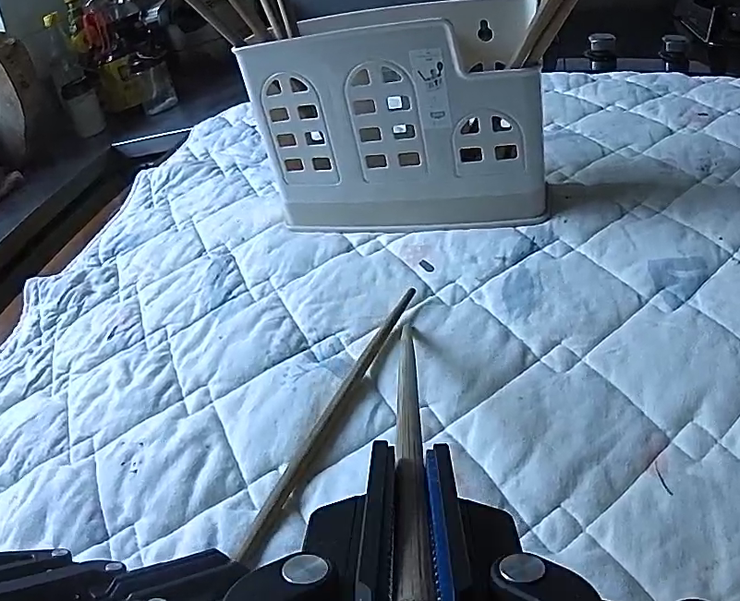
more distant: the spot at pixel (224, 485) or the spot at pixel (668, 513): the spot at pixel (224, 485)
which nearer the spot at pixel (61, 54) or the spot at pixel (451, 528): the spot at pixel (451, 528)
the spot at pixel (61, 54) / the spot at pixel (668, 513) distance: 118.7 centimetres
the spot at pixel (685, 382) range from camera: 23.6 centimetres
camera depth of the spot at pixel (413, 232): 38.4 centimetres
